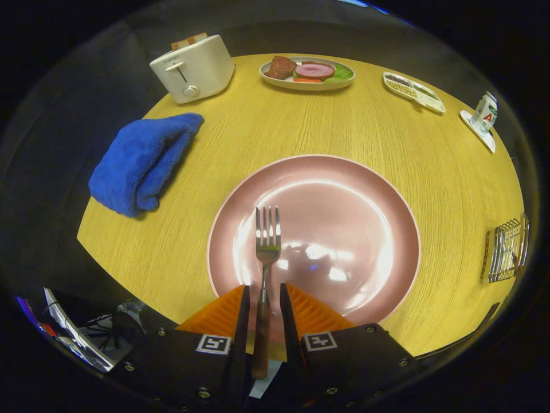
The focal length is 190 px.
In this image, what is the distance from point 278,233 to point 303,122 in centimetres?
18.6

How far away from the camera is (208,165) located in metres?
0.230

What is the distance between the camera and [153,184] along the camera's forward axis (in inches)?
7.54

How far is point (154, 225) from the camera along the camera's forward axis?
204mm

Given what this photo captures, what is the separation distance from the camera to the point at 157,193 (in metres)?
0.200

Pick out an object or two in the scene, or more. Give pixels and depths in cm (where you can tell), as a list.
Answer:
- white divided tray [415, 92]
- wire cutlery holder [506, 249]
- coaster [488, 141]
- white toaster [192, 68]
- big pink plate [352, 207]: 17.8 cm
- folded blue towel [141, 164]: 17.4 cm

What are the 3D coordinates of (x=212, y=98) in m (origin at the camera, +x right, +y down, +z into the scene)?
(-0.120, -0.252, 0.304)

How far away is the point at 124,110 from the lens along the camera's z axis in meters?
0.389

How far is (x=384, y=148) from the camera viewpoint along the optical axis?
214mm

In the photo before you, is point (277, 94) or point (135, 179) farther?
point (277, 94)

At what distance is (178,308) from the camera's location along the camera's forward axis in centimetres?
15.7

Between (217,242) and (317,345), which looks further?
(217,242)

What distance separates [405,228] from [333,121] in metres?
0.193

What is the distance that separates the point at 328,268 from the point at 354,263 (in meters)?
0.025

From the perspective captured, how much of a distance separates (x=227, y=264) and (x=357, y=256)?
123 millimetres

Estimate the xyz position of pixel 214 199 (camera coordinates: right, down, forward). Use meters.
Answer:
(-0.069, -0.009, 0.208)

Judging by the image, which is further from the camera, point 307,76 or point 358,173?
point 307,76

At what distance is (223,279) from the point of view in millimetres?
152
